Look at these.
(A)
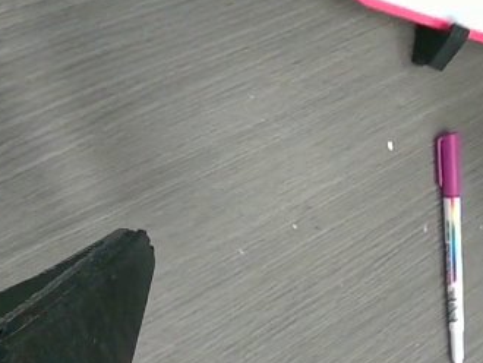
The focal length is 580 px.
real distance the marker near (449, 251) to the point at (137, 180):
207 mm
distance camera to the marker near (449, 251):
369 mm
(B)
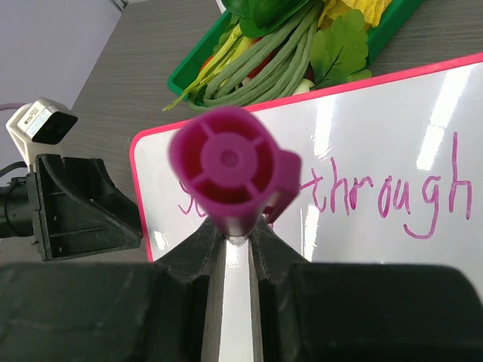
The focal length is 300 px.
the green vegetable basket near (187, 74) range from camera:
473 mm
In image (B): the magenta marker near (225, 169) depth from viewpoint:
61 mm
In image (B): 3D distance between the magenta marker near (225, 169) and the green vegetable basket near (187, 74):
454 mm
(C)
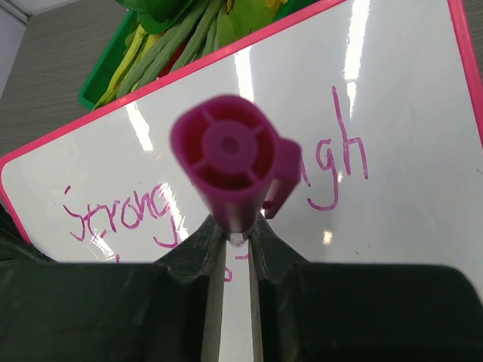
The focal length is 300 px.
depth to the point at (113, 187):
220 mm
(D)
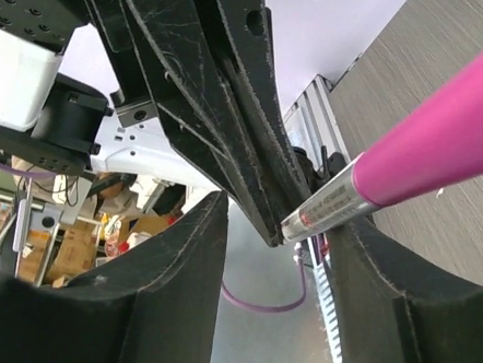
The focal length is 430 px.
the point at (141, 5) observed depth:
142 mm
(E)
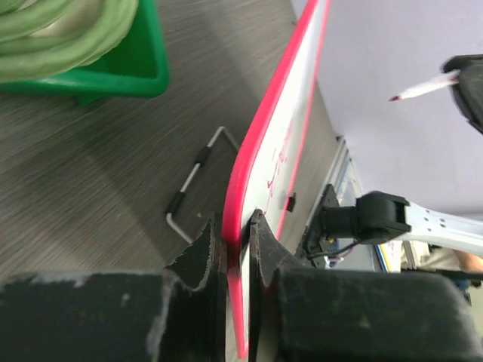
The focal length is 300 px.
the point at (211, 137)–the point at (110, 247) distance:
173 mm
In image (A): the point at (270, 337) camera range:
334 mm
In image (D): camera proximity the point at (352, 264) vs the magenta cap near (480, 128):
the magenta cap near (480, 128)
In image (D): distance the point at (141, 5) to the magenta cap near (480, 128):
126 mm
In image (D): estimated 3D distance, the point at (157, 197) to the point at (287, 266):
875 mm
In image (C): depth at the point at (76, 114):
503 mm
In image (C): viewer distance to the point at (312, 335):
32 mm
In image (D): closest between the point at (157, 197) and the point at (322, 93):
the point at (322, 93)
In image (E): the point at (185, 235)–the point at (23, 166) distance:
152 mm
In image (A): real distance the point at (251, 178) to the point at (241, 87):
50 mm
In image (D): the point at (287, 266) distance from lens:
678 mm
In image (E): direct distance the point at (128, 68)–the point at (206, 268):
210 mm
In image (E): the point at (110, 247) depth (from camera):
238 mm
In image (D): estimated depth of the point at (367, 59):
666 mm
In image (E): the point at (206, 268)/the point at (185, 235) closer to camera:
the point at (206, 268)
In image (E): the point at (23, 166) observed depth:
196 mm
